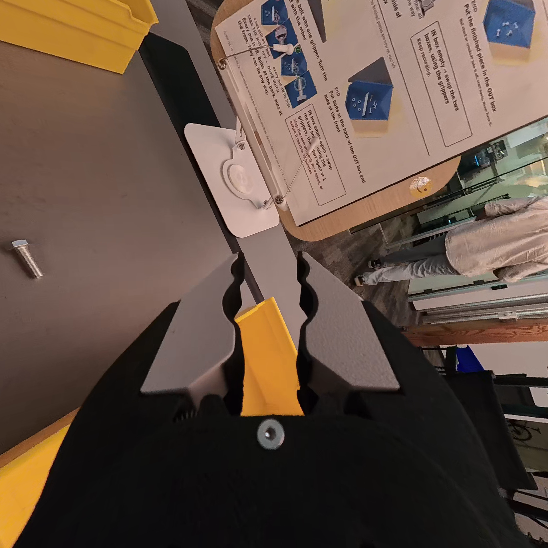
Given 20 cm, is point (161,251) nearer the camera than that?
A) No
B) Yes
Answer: A) No
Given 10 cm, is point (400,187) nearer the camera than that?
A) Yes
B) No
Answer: B) No
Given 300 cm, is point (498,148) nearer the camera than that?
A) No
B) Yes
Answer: A) No
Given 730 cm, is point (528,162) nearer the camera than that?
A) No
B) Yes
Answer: B) Yes
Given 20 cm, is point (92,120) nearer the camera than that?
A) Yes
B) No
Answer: B) No
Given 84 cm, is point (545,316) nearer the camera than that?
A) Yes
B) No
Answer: B) No
